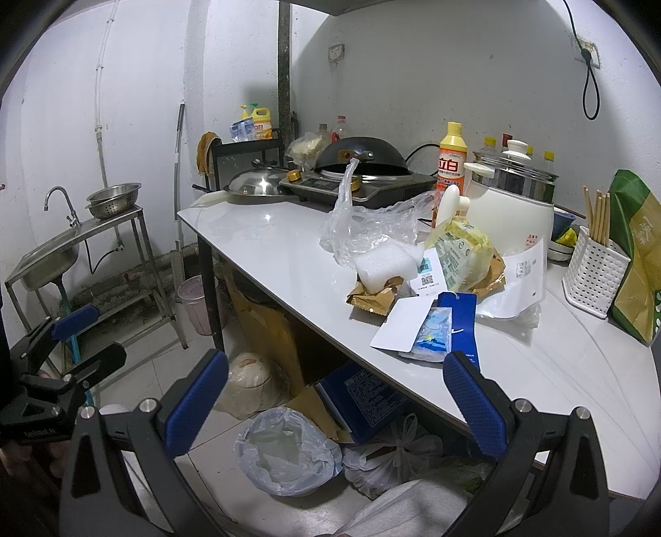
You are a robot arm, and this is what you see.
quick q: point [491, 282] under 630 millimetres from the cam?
Yes
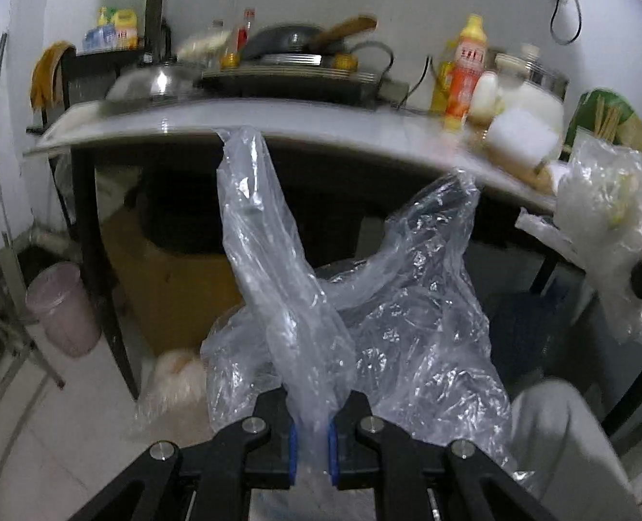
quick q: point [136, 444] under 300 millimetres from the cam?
No
